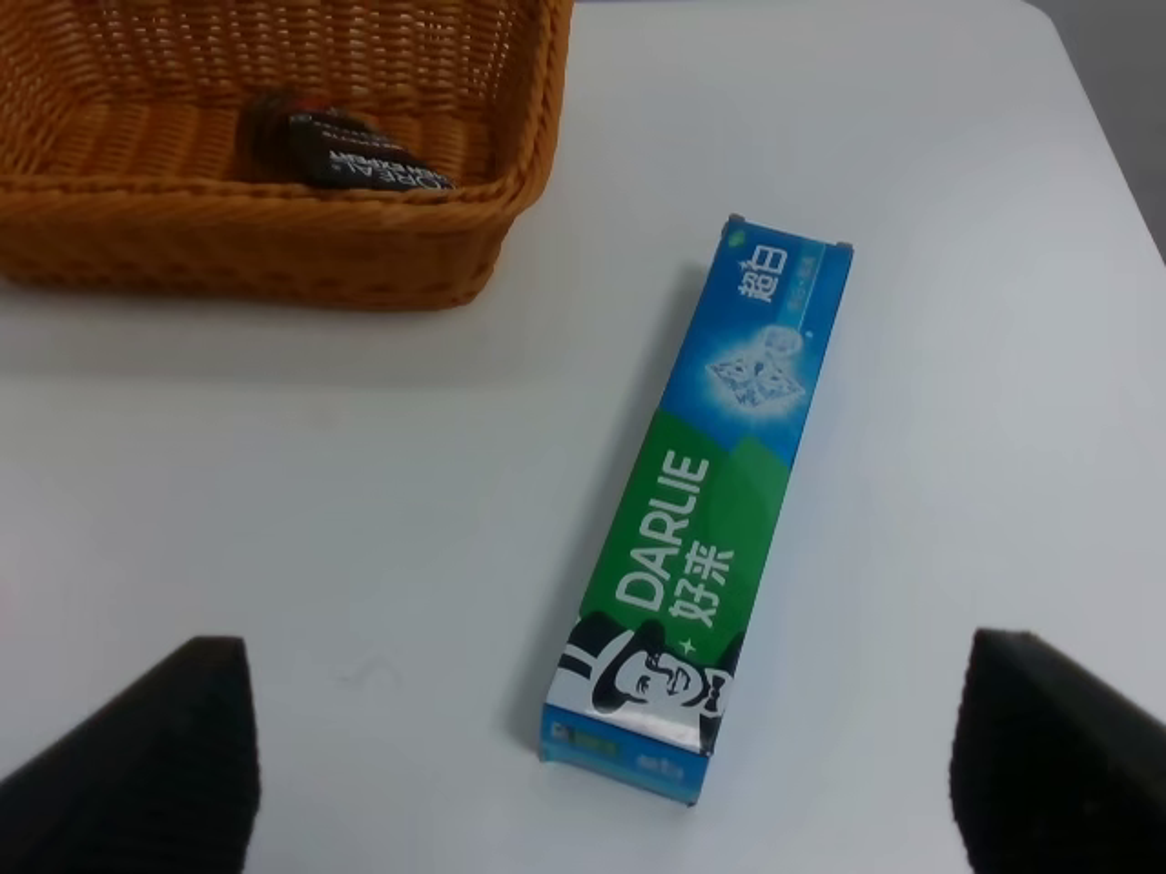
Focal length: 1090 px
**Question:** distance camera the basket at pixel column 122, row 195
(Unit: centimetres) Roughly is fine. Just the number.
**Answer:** 42

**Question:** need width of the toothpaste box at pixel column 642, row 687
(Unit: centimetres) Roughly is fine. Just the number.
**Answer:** 5

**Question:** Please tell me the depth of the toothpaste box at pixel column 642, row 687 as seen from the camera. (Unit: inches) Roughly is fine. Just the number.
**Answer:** 14

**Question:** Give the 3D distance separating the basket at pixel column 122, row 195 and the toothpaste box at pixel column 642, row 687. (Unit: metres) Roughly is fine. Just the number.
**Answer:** 0.26

